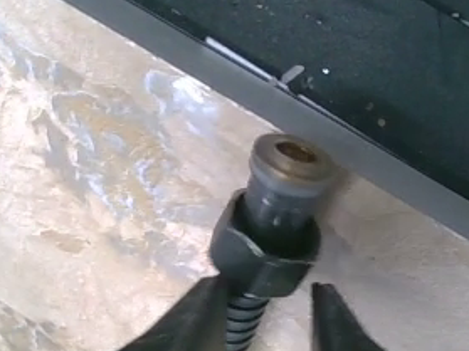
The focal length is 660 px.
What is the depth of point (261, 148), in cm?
13.3
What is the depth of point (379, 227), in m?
0.149
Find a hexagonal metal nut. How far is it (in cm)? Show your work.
Pixel: (254, 272)
Edges: (213, 231), (306, 271)
Span in pixels = sqrt((306 - 213)**2 + (271 - 231)**2) = 101 px
Real span ~ 2.2 cm
Distance = focal length * real span / span in pixels = 660 * 2.2 / 101 = 14.4 cm
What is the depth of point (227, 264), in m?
0.143
